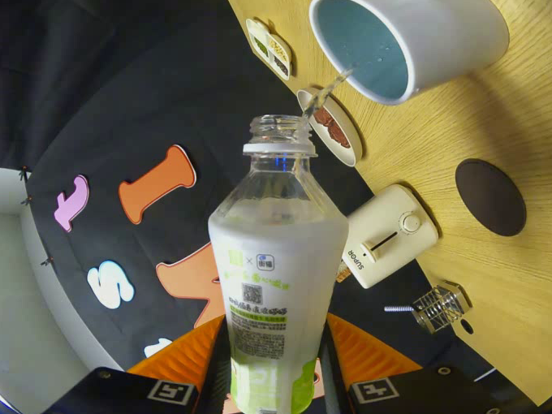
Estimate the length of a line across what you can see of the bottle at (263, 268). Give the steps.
Actual size ≈ 5.0 cm
Edge pixels: (219, 275), (341, 258)
Size in pixels = √((341 - 219)² + (275 - 258)²) = 123 px
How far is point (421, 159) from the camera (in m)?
0.307
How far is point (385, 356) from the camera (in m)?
0.090
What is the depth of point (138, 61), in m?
0.850
